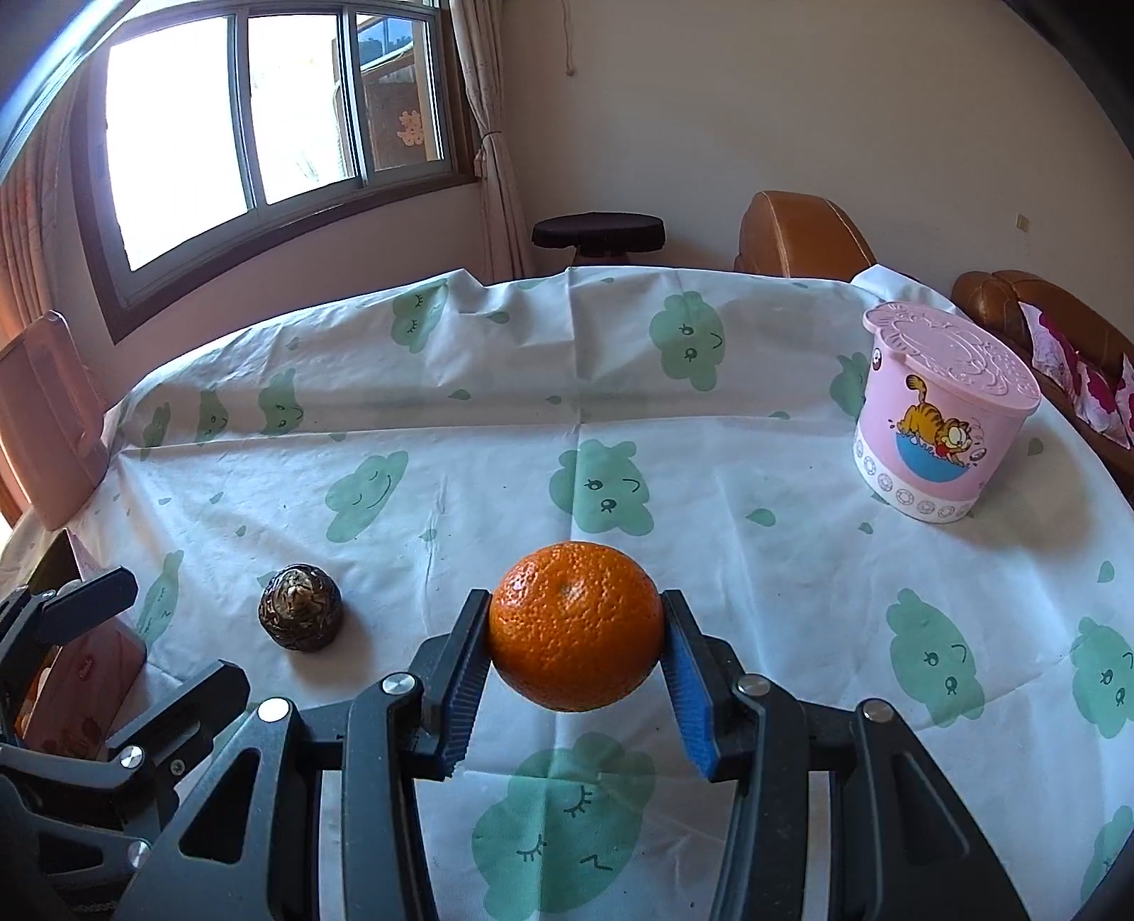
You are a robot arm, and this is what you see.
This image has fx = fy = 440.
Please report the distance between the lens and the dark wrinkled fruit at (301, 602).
Roughly 13.9 cm.
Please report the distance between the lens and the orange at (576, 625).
Roughly 9.5 cm.
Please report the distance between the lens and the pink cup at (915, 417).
Roughly 14.5 cm.
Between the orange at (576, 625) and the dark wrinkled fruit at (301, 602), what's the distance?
Looks like 11.4 cm.
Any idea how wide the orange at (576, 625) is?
I'd estimate 4.2 cm.
